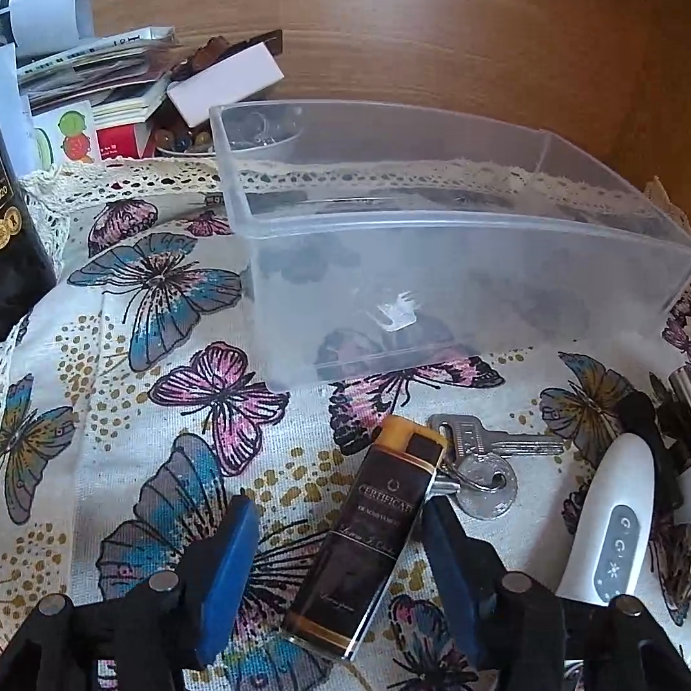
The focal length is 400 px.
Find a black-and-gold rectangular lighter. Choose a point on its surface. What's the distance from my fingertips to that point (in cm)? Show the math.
Where the fingertips would meet: pixel (341, 509), depth ≈ 13.1 cm
Black-and-gold rectangular lighter: pixel (328, 616), depth ≈ 9.8 cm
Forward = object depth − fingertip depth = 9.8 − 13.1 = -3.3 cm
Right of the fingertips ≈ -0.3 cm
Down from the fingertips ≈ 2.3 cm
Distance = √(forward² + right² + down²) = √((-3.3)² + (-0.3)² + 2.3²) = 4.0 cm
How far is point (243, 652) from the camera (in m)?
0.10
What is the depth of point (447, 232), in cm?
10.2
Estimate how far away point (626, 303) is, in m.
0.17
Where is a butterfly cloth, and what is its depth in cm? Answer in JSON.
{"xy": [138, 409], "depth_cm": 13.8}
